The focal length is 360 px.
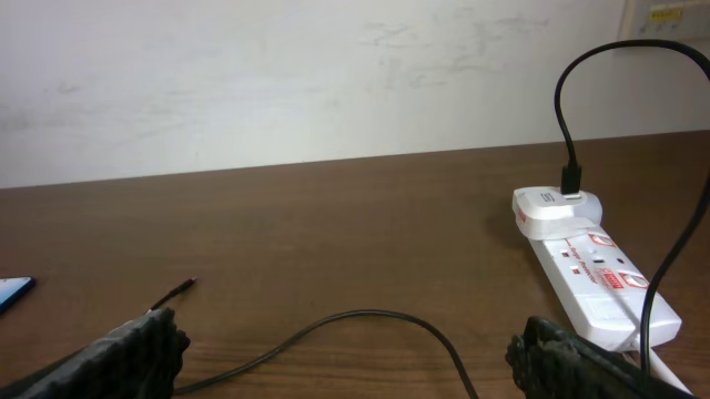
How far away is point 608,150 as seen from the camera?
21.42 inches

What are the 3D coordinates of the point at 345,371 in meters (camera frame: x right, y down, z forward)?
(-0.005, 0.133, 0.274)

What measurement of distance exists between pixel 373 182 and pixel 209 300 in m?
0.29

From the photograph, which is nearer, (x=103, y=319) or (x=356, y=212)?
(x=103, y=319)

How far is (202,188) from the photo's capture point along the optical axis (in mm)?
606

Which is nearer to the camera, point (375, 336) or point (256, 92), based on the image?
point (375, 336)

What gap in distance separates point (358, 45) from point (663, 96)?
47.2 centimetres

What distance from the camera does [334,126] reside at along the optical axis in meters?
0.61

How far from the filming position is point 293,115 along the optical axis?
60.8cm

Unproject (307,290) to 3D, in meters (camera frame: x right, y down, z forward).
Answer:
(-0.044, 0.092, 0.357)

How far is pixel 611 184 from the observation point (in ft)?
1.50

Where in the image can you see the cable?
(367, 313)

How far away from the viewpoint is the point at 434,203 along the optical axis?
47.2cm

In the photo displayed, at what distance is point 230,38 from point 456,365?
53.9 centimetres

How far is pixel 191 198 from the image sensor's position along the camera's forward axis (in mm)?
576

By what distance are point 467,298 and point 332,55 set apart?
1.342 ft

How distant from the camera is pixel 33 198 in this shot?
2.172 feet

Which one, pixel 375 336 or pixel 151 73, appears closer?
pixel 375 336
